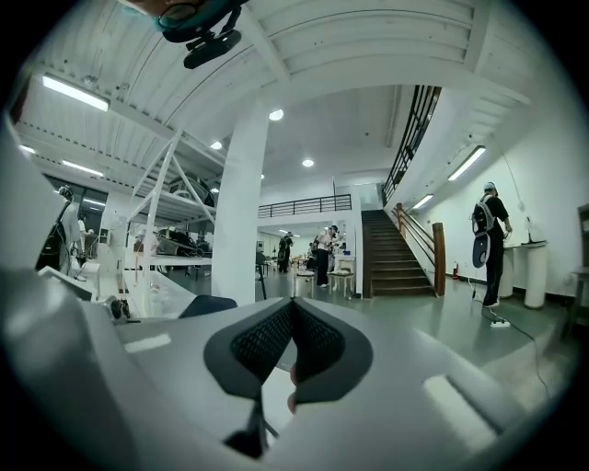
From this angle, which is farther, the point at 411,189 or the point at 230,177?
the point at 411,189

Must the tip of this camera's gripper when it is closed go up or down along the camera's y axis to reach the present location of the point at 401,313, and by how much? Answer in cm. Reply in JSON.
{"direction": "down", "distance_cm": 106.2}

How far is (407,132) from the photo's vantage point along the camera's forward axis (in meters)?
2.765

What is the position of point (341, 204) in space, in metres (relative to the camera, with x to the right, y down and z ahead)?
(2.147, -1.238, 6.435)

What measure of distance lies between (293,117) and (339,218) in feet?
14.391

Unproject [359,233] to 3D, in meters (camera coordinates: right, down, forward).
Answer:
(1.213, 0.053, 2.577)

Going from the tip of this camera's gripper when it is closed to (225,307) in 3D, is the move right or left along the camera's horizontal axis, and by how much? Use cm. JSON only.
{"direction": "left", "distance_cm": 42.3}

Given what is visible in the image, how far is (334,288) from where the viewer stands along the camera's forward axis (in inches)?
110.34

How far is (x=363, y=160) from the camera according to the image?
5679mm

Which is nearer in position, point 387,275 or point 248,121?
point 248,121

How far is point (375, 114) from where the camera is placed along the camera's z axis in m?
3.545

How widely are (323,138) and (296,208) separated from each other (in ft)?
11.147

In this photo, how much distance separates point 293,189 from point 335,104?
14.636ft

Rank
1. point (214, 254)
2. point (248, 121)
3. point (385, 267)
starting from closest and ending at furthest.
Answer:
point (214, 254) < point (248, 121) < point (385, 267)

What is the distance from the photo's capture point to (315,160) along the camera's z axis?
6.268 m

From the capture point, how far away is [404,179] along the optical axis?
3.093 m

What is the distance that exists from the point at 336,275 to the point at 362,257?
0.584 metres

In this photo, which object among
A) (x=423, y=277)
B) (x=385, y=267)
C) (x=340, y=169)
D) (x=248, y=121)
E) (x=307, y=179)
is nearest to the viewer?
(x=248, y=121)

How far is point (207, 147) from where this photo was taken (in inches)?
37.58

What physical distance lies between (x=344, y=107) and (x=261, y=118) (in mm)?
4060

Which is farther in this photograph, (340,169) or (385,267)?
(340,169)

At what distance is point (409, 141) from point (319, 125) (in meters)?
3.039

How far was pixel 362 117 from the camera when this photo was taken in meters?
3.772

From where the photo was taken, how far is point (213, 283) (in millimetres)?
888

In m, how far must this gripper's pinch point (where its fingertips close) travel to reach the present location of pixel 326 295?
2.771

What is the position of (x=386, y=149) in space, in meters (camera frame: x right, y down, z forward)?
(4.056, -3.660, 5.119)

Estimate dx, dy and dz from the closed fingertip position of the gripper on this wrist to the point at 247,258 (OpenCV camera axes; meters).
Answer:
(-0.373, 0.164, 0.909)
